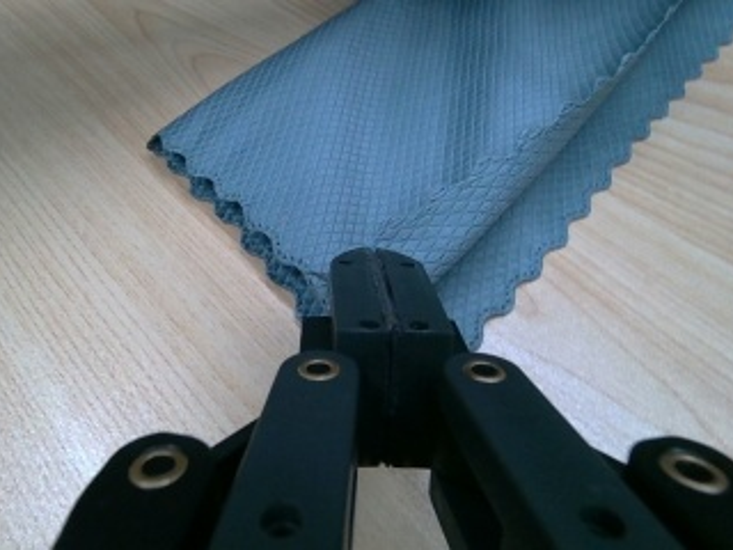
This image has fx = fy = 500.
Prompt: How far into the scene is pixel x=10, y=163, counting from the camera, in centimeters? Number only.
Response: 15.6

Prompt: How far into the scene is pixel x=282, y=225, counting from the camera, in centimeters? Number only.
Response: 13.2

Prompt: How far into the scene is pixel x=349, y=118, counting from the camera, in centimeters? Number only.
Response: 16.4

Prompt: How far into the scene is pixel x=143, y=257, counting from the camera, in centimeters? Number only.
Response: 13.6

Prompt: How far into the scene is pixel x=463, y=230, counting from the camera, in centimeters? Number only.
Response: 12.6

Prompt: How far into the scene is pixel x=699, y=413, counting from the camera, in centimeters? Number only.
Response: 11.4

